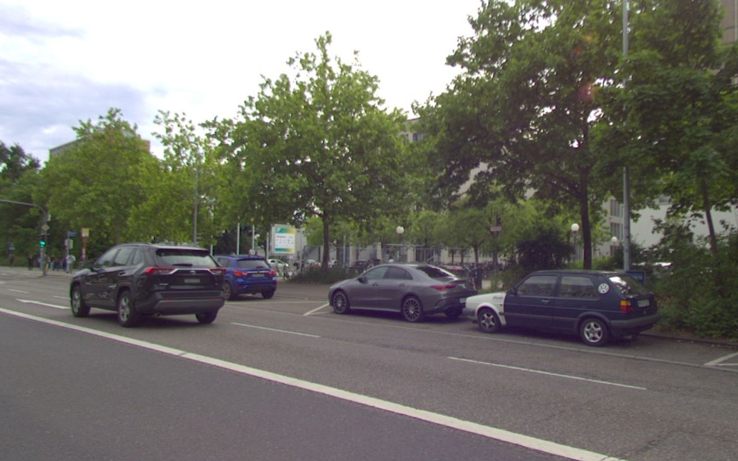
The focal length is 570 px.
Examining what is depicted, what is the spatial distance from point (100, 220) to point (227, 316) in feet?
125

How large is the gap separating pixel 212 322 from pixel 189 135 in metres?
30.1

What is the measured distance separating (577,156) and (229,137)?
19.8 meters

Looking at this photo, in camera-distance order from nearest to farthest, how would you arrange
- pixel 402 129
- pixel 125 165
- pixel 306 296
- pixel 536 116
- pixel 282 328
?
pixel 282 328 → pixel 536 116 → pixel 306 296 → pixel 402 129 → pixel 125 165

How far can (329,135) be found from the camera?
29.2 metres

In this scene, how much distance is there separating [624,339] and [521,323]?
211 cm

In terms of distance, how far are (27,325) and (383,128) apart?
60.8ft

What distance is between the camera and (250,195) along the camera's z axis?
25.5m

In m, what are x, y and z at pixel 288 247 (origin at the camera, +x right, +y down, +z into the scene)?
(-9.71, 2.01, 70.33)

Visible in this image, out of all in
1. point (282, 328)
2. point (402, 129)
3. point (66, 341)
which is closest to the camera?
point (66, 341)

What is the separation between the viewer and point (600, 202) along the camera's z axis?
2474 cm

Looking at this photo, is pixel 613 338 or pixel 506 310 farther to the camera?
pixel 506 310

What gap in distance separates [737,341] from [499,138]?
10.4 m

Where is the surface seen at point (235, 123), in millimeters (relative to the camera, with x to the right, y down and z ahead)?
(-6915, -5439, 30656)

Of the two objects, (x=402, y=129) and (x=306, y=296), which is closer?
(x=306, y=296)

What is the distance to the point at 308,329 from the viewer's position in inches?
528

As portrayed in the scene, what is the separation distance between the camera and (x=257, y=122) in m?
30.1

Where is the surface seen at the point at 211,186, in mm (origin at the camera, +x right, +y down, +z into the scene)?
(-10044, -2768, 37695)

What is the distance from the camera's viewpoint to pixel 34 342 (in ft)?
32.6

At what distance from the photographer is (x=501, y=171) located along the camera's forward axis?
22135mm

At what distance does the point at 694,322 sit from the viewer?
1100 centimetres

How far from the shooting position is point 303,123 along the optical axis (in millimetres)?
27346

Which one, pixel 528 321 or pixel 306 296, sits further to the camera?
pixel 306 296
